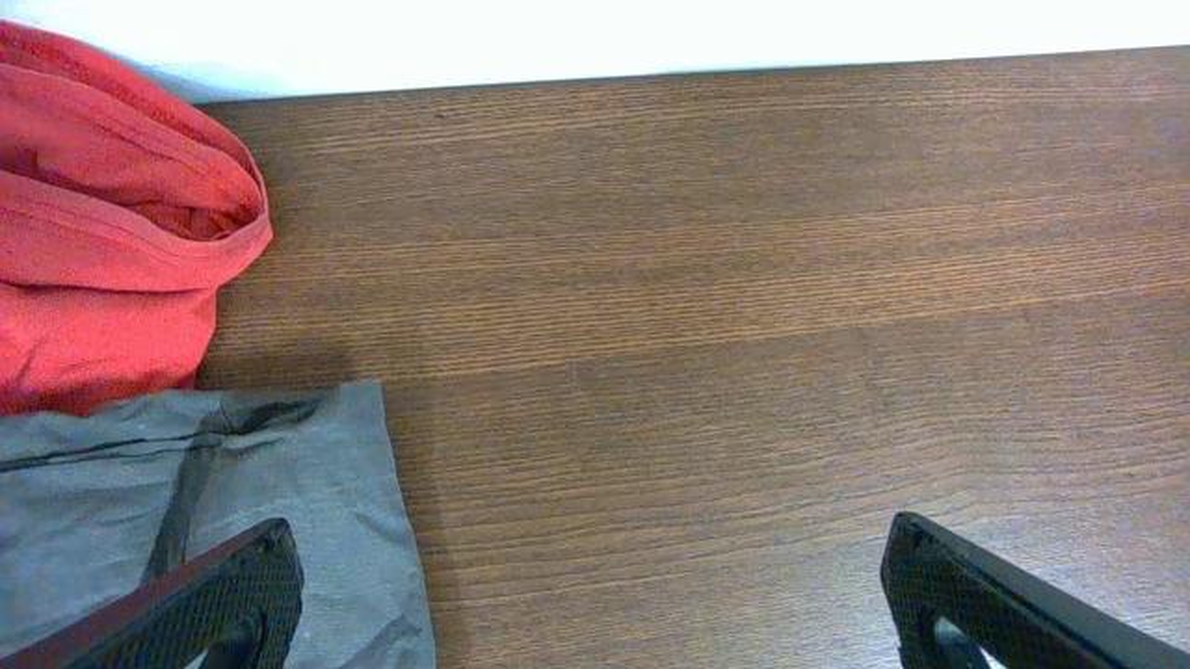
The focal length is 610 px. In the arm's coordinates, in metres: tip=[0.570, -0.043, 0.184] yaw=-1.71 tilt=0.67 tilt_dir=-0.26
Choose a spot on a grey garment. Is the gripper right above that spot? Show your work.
Grey garment: pixel (283, 452)
Where the gripper would land: (553, 494)
Error right in the image: about -0.104 m
Error up in the image: about 0.017 m
Image right, in the arm's axes = (cos(yaw), sin(yaw)) = (cos(-1.71), sin(-1.71)) = (-0.139, -0.990)
Image up, in the arm's axes = (-sin(yaw), cos(yaw)) = (0.990, -0.139)
Move = error right * image right + error up * image up = -0.104 * (-0.139, -0.990) + 0.017 * (0.990, -0.139) = (0.031, 0.101) m
Target = tip + move = (0.570, -0.043) + (0.031, 0.101) = (0.601, 0.058) m
Length of the move = sqrt(0.031^2 + 0.101^2) = 0.106 m
Lined up (within 0.02 m)? 0.106 >= 0.02, so no
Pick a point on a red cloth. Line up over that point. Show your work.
Red cloth: pixel (134, 205)
Where the gripper would land: (553, 494)
Error right in the image: about -0.183 m
Error up in the image: about 0.120 m
Image right, in the arm's axes = (cos(yaw), sin(yaw)) = (cos(-1.71), sin(-1.71)) = (-0.139, -0.990)
Image up, in the arm's axes = (-sin(yaw), cos(yaw)) = (0.990, -0.139)
Move = error right * image right + error up * image up = -0.183 * (-0.139, -0.990) + 0.120 * (0.990, -0.139) = (0.144, 0.164) m
Target = tip + move = (0.570, -0.043) + (0.144, 0.164) = (0.714, 0.121) m
Length of the move = sqrt(0.144^2 + 0.164^2) = 0.218 m
Lined up to begin with (within 0.02 m)? 0.218 >= 0.02, so no
